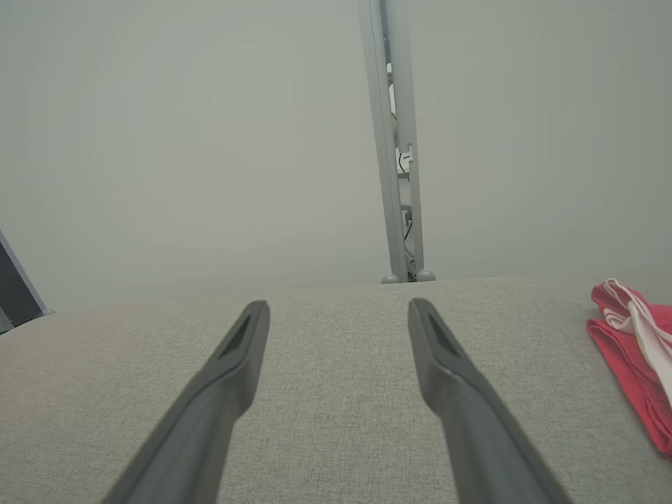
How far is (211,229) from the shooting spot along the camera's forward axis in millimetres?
762

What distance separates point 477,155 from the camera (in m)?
0.631

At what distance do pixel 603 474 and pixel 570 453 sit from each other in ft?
0.057

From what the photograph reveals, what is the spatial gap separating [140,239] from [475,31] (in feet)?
2.560

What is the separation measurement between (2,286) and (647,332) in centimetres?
204.6

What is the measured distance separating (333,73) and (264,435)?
23.03 inches

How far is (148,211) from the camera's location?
0.766 m

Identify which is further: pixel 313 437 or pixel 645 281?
pixel 645 281

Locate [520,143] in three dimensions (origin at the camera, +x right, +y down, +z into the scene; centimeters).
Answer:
(31.8, -18.8, 61.0)

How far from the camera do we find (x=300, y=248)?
748 millimetres

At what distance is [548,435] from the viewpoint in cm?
19.8

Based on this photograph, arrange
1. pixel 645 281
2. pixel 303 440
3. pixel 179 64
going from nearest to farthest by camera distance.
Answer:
pixel 303 440, pixel 645 281, pixel 179 64

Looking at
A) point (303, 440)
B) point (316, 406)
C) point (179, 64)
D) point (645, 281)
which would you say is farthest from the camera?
point (179, 64)

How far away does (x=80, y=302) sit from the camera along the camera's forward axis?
0.897 m

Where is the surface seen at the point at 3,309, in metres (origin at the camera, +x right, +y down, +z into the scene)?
(-1.410, 0.239, 1.388)

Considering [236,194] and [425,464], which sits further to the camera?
[236,194]

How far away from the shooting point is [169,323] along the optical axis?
43.3 centimetres

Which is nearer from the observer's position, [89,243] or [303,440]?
[303,440]

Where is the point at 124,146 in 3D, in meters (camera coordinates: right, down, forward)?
(-0.436, -0.217, 0.718)

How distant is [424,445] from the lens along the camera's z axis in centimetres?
20.4

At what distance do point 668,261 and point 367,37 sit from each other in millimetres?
682

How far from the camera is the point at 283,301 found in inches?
17.57

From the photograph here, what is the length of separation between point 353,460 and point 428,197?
55.4 cm
